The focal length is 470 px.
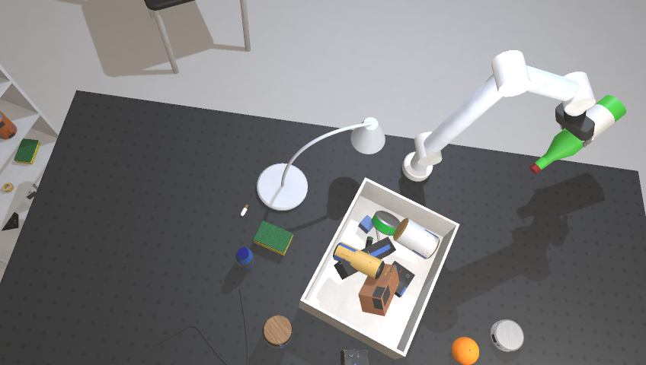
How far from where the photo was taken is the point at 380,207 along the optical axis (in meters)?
1.474

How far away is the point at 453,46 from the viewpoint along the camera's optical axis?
101.26 inches

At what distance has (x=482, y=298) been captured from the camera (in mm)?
1390

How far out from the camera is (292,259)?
1.390 m

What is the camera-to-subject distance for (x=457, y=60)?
253.5 centimetres

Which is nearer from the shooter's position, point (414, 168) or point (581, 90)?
point (581, 90)

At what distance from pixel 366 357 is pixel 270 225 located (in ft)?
1.483

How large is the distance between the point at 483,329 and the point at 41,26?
97.57 inches

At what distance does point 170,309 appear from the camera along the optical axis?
1306mm

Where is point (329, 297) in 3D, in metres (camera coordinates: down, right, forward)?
(0.329, 0.018, 1.352)

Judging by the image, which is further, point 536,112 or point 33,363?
point 536,112

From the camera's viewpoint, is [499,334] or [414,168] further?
[414,168]

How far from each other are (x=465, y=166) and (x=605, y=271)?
0.525m

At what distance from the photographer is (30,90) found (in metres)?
2.254

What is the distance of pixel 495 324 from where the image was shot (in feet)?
4.402

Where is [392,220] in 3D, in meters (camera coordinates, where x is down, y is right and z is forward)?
(0.113, 0.204, 1.387)

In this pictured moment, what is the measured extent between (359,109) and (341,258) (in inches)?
48.66

